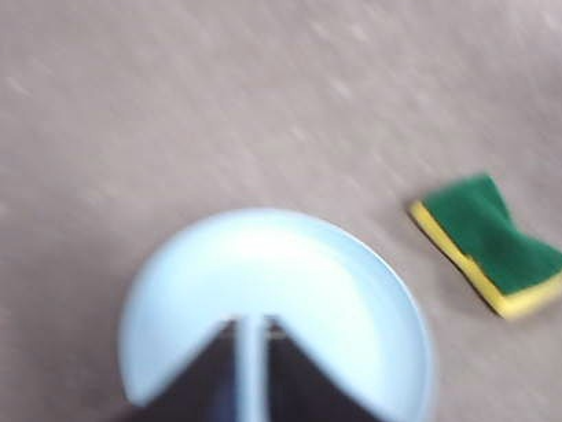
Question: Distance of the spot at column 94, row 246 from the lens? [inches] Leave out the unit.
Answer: 17.9

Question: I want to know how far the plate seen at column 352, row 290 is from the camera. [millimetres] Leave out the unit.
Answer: 456

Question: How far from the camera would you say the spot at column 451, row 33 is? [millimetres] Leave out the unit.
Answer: 671

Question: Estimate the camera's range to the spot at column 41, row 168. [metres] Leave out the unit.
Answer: 0.490

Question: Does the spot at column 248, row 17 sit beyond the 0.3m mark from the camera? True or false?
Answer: true

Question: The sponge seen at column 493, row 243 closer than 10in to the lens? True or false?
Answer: false

